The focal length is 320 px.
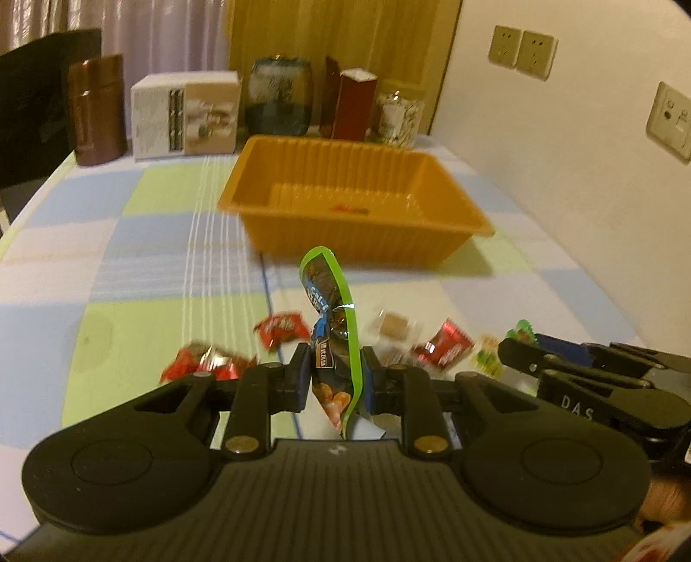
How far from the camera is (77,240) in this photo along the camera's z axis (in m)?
0.295

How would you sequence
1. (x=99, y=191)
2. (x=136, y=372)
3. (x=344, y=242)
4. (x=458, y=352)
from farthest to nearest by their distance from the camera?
(x=99, y=191), (x=344, y=242), (x=458, y=352), (x=136, y=372)

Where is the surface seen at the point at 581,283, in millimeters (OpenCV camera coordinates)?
(366, 15, 382)

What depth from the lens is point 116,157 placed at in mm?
459

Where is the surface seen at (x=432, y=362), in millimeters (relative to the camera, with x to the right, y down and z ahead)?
(76, 71, 243)

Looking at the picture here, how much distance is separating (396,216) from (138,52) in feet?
4.720

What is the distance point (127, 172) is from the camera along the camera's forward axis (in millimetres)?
429

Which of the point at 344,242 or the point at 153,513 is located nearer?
the point at 153,513

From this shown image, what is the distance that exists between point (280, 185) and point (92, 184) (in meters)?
0.315

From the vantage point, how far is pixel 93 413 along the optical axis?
6.57 inches

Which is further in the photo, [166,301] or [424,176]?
[424,176]

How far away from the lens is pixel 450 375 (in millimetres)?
245

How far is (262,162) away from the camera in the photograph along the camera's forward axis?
426 millimetres

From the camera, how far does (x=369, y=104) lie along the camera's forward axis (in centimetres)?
55.1

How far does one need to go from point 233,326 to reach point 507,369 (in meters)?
0.245

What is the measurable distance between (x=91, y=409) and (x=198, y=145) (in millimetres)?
453

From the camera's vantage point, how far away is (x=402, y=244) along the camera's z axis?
0.323 m

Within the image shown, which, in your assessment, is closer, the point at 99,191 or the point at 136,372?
the point at 136,372

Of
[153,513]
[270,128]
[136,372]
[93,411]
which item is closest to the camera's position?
[153,513]

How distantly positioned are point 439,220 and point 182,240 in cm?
31.4

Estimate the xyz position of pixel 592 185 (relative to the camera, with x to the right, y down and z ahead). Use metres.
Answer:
(0.407, -0.140, 0.380)

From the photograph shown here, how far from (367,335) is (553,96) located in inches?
20.82

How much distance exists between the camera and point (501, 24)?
46.0 centimetres
